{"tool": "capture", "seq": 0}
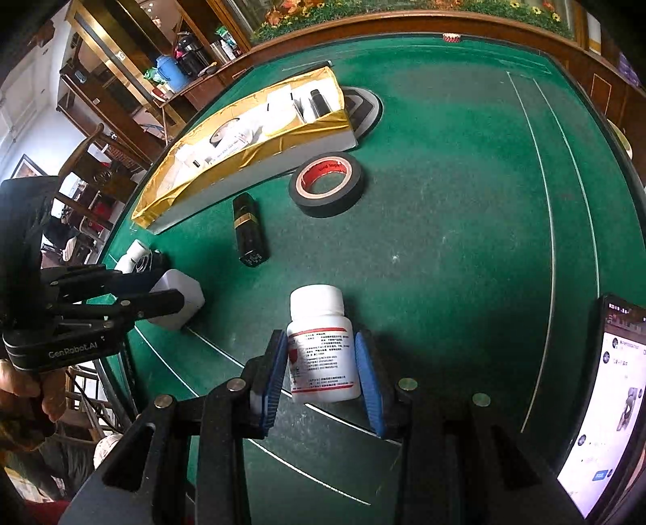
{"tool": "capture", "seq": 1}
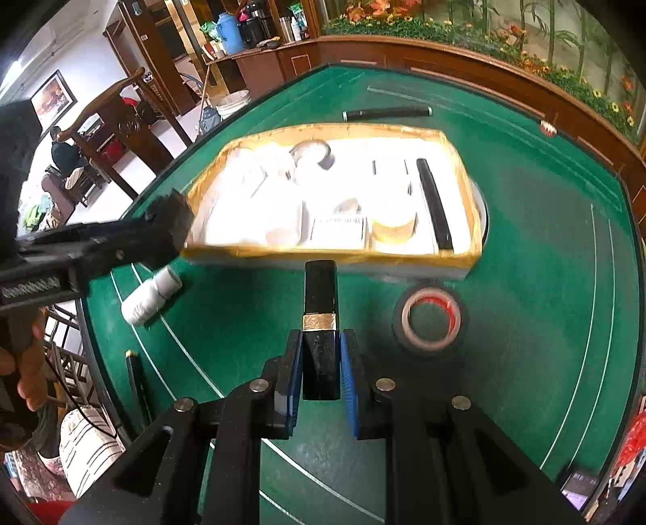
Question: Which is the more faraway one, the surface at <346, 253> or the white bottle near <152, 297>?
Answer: the white bottle near <152, 297>

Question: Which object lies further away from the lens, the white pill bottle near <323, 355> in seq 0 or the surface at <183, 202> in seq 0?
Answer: the surface at <183, 202> in seq 0

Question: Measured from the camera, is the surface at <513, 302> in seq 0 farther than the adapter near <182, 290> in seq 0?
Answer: no

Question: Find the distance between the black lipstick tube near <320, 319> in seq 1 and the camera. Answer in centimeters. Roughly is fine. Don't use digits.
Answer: twelve centimetres

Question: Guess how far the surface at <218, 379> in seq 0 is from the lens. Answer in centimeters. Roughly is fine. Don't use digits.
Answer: sixteen centimetres

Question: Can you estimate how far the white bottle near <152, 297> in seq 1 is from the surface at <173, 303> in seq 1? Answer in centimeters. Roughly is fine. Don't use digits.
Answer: three centimetres

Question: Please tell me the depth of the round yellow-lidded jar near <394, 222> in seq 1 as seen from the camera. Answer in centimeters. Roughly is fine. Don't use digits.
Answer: nineteen centimetres

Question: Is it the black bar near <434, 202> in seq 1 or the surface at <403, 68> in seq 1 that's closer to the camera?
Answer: the black bar near <434, 202> in seq 1

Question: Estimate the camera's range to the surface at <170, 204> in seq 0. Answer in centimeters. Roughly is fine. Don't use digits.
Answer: twenty-four centimetres

